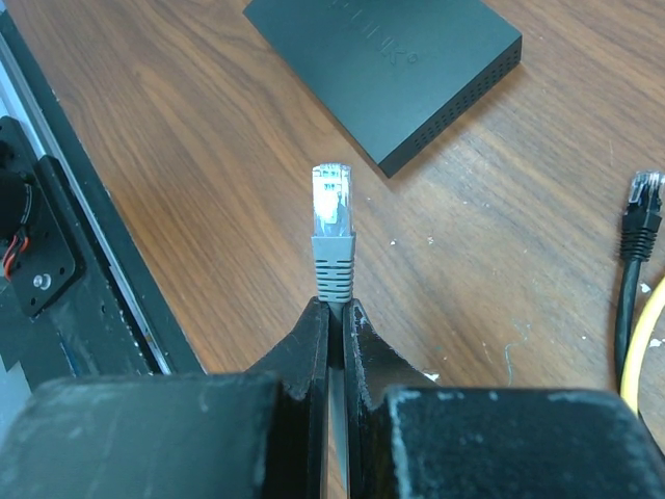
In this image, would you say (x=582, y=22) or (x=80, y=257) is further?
(x=80, y=257)

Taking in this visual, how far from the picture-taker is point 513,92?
0.754ft

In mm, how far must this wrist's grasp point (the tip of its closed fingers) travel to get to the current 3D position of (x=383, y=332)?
96

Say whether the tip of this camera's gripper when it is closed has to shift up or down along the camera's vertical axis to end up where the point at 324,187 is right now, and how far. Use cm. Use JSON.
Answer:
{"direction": "up", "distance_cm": 3.9}

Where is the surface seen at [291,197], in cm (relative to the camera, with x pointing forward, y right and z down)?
(27.4, -3.3, -3.9)

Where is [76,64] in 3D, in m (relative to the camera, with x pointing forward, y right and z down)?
(0.382, -0.250, -0.180)

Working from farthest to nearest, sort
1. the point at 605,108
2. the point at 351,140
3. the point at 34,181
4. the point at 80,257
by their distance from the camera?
1. the point at 34,181
2. the point at 80,257
3. the point at 351,140
4. the point at 605,108

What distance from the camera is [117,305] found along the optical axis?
0.32 metres

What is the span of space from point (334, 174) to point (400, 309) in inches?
5.14

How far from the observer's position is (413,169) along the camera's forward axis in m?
0.24

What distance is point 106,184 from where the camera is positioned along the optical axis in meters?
0.34

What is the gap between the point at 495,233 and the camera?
22.3 cm

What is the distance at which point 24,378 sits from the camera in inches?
13.26

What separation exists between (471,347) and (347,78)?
0.17m

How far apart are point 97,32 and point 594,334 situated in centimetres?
46.6

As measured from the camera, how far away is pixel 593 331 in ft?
0.65

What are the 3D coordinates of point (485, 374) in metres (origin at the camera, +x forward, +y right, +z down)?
(0.214, 0.076, 0.062)

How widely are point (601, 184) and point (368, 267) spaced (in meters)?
0.13

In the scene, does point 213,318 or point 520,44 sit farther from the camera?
point 213,318

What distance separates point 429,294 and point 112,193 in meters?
0.27

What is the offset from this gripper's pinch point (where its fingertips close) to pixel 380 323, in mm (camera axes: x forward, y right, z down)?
(89, 25, 22)

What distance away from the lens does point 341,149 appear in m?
0.27

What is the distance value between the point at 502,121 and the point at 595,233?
0.259 feet

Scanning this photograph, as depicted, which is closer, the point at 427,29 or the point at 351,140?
the point at 427,29

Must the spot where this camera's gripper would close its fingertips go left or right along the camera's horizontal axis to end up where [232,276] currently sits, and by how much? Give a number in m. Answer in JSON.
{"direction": "left", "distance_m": 0.073}

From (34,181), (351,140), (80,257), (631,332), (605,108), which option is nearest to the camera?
(631,332)

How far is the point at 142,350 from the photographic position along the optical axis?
302 millimetres
